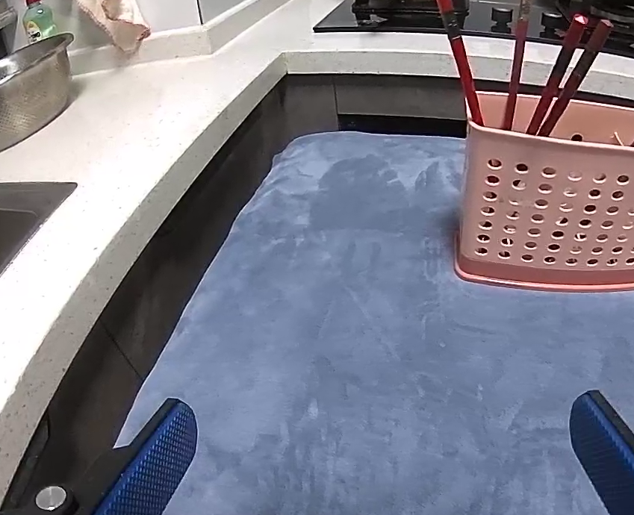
| nearer the camera, the spot at pixel (444,89) or the spot at pixel (296,398) | spot at pixel (296,398) |
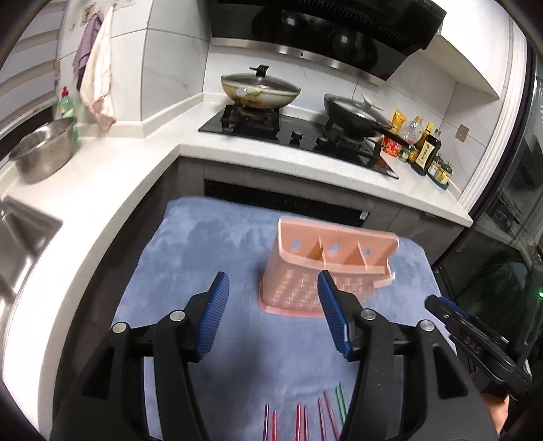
| nearer the camera, the spot at pixel (122,222) or the spot at pixel (213,98) | spot at pixel (122,222) |
